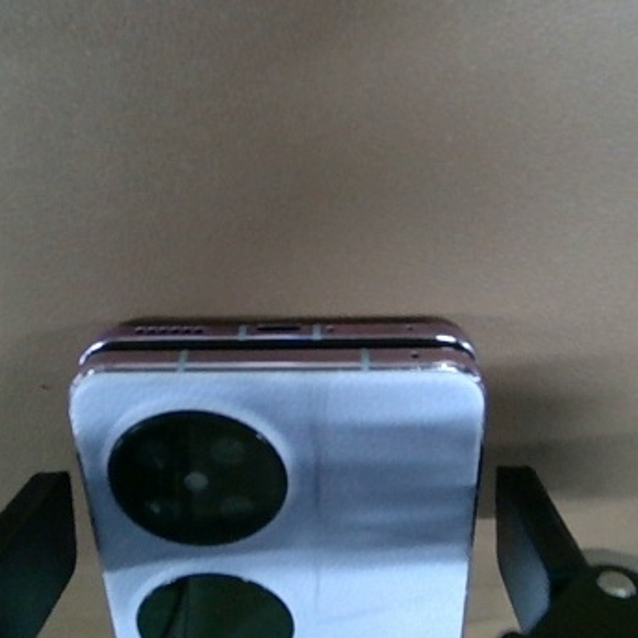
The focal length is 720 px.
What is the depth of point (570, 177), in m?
0.12
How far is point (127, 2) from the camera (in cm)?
11.1
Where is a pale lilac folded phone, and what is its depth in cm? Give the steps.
Location: (277, 505)
Endpoints: (88, 490), (475, 490)
Size in the image = 475 - 88 = 387 px
Real size ≈ 7.3 cm
Depth = focal length × real size / size in the image = 720 × 7.3 / 387 = 13.6 cm
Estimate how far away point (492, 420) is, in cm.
14.4
